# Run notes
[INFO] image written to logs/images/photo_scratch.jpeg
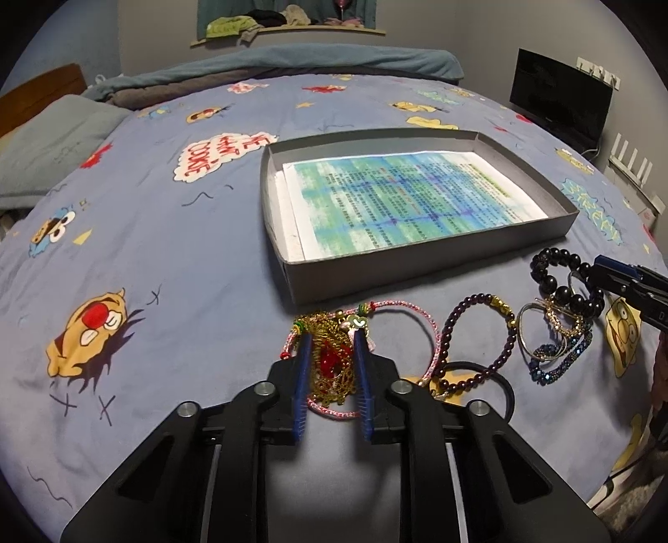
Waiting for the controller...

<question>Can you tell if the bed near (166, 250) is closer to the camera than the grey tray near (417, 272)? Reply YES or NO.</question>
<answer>NO.</answer>
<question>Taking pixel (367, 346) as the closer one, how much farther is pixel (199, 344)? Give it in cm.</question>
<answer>2.9</answer>
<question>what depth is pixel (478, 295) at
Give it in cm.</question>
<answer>15.1</answer>
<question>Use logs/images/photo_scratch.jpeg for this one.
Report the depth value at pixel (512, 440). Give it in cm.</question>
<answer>4.7</answer>
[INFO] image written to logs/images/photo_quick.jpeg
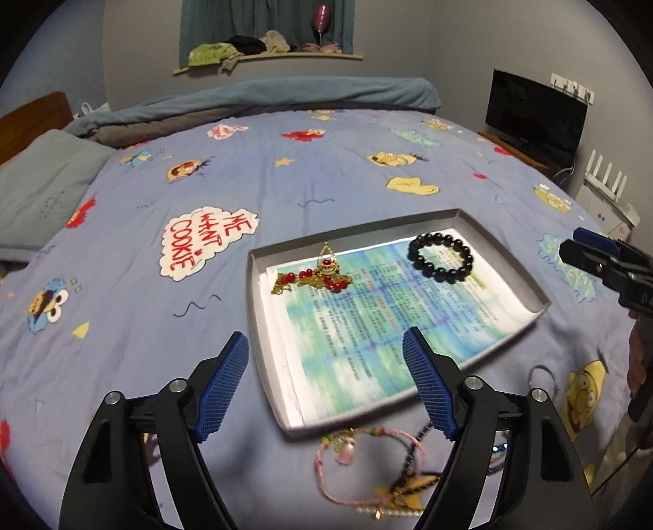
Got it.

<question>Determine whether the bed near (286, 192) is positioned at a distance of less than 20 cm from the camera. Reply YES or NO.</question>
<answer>NO.</answer>
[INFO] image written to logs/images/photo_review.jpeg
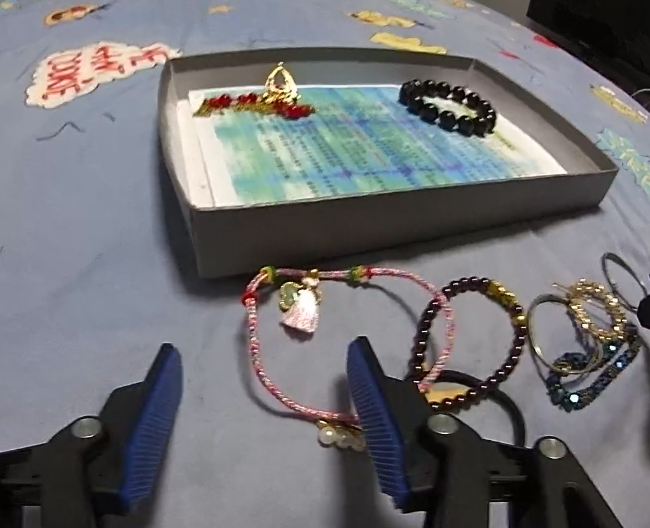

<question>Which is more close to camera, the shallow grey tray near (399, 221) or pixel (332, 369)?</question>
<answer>pixel (332, 369)</answer>
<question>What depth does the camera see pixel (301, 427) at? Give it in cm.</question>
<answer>12.3</answer>
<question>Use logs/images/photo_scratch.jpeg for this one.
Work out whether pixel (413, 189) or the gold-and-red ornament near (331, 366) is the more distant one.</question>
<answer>pixel (413, 189)</answer>
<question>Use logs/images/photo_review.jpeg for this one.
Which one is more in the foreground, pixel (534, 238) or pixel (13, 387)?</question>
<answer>pixel (13, 387)</answer>
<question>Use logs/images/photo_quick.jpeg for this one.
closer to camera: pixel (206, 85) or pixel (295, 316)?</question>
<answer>pixel (295, 316)</answer>
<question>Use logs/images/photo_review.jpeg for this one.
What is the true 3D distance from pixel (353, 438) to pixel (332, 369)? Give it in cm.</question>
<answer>2.7</answer>
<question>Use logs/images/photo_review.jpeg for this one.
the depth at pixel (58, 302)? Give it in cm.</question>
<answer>13.4</answer>
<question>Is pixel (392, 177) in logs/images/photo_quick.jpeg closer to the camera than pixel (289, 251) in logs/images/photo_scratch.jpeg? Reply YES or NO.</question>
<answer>NO.</answer>
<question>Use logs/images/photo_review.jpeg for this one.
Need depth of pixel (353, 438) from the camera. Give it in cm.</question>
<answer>12.3</answer>
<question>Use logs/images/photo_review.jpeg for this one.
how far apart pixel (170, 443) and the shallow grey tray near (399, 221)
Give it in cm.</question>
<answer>12.4</answer>
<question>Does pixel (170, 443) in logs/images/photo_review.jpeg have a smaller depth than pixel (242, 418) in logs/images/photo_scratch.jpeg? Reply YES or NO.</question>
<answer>NO.</answer>
